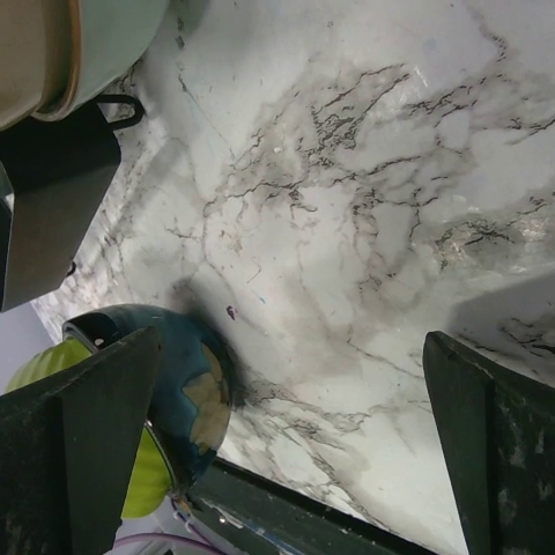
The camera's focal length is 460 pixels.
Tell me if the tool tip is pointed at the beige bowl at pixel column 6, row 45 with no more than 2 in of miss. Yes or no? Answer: No
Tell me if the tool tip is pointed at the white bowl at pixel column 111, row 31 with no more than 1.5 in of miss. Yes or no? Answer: No
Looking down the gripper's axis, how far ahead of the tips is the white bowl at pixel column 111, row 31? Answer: 1.8 in
